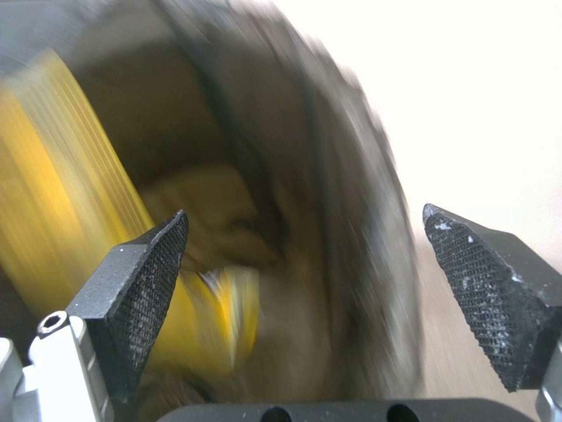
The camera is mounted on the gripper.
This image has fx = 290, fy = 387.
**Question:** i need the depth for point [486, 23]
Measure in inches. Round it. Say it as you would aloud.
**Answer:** nineteen inches

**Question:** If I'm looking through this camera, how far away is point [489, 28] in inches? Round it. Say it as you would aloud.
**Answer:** nineteen inches

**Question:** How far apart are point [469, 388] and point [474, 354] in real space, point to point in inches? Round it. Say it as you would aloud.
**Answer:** two inches

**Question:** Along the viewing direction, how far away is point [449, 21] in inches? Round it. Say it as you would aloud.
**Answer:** twenty inches

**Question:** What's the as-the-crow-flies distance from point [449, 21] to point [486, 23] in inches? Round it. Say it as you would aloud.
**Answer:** two inches

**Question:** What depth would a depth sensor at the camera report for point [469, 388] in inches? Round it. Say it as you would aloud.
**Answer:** seventeen inches

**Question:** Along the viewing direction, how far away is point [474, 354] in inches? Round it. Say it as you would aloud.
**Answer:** eighteen inches

